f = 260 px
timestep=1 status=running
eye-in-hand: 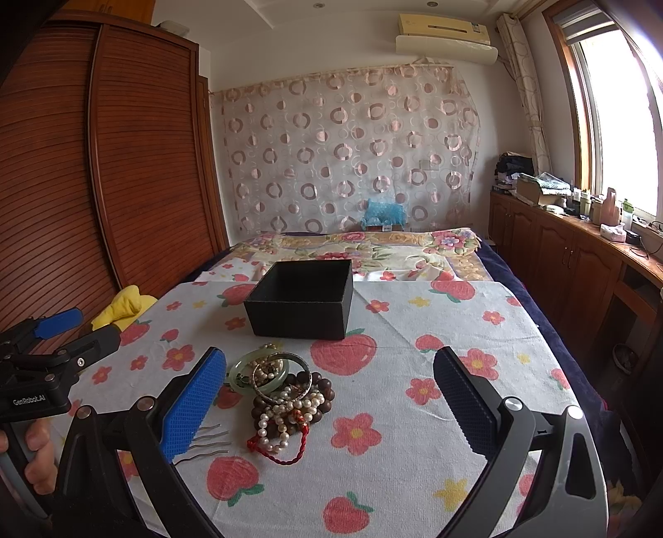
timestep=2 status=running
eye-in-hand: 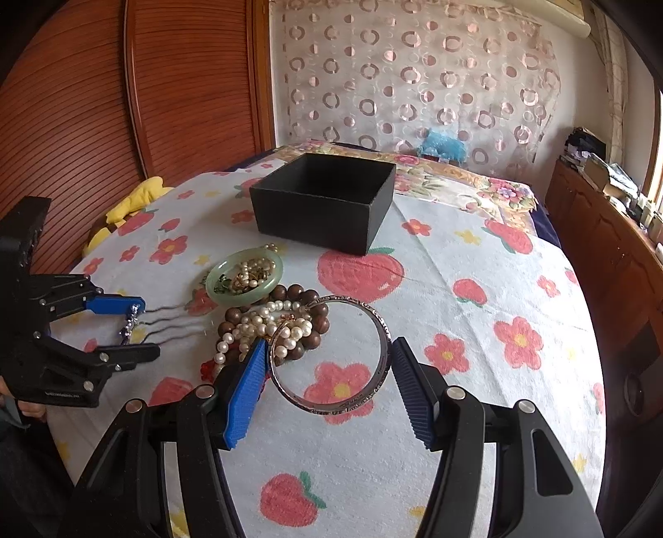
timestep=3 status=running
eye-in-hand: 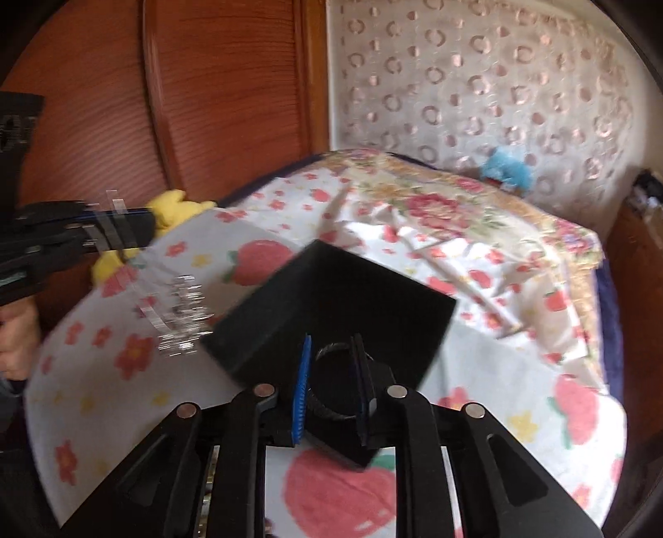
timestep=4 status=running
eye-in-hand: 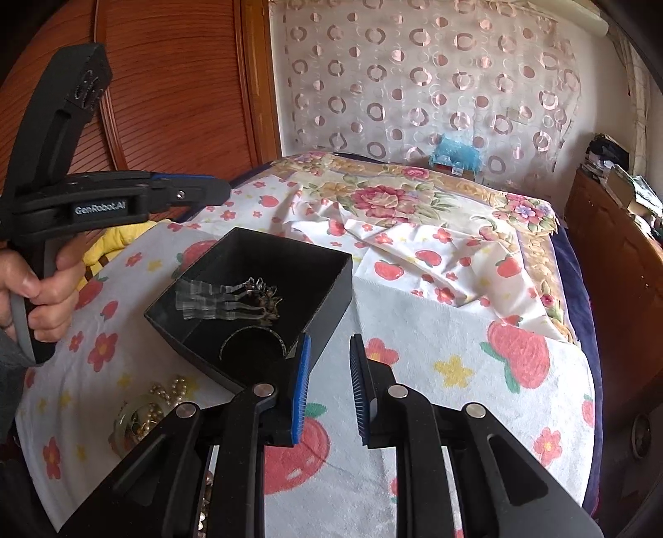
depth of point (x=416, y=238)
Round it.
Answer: 75 centimeters
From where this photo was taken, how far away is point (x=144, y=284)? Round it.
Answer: 27 centimeters
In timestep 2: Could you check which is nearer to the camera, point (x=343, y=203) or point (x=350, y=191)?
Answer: point (x=343, y=203)
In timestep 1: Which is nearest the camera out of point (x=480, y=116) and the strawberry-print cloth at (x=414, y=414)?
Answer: the strawberry-print cloth at (x=414, y=414)
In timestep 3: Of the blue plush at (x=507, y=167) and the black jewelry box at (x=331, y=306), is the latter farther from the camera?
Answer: no
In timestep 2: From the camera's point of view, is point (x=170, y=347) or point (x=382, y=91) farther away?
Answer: point (x=382, y=91)
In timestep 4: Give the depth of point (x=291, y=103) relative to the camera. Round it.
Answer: 177 centimeters
